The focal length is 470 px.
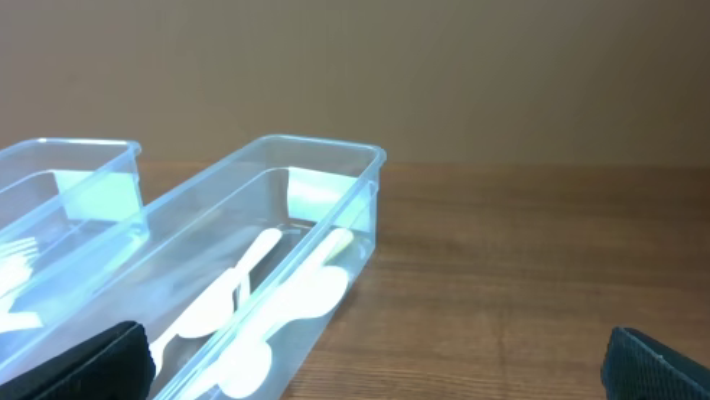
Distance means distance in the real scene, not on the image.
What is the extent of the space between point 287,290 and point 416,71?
37.1 cm

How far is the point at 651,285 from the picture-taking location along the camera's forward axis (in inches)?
15.18

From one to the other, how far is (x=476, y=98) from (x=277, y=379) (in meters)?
0.411

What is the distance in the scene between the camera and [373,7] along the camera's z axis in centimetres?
52.8

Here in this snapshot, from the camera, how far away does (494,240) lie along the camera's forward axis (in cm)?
45.4

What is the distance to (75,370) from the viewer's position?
7.6cm

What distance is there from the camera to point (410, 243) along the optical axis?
45.4cm

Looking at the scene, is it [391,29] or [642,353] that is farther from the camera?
[391,29]

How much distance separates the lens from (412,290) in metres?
0.393

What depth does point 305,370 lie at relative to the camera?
325mm

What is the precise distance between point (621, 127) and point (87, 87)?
0.689 meters

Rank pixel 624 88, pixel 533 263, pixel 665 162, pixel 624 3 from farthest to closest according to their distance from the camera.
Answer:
pixel 665 162
pixel 624 88
pixel 624 3
pixel 533 263

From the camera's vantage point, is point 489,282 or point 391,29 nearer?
point 489,282

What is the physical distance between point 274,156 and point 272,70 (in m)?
0.174

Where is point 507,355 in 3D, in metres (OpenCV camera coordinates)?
(0.107, 0.109, 0.327)

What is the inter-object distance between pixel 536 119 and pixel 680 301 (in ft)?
0.921

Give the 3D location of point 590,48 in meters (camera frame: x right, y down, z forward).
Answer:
(0.277, -0.178, 0.525)

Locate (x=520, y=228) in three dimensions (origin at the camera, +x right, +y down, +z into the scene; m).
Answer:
(0.168, 0.029, 0.470)

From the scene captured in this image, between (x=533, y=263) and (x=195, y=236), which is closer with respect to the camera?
(x=195, y=236)

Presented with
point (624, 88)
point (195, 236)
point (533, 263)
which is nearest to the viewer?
point (195, 236)

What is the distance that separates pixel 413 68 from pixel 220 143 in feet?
0.911

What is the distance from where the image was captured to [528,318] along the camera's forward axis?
358mm

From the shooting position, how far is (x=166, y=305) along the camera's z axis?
0.372 metres
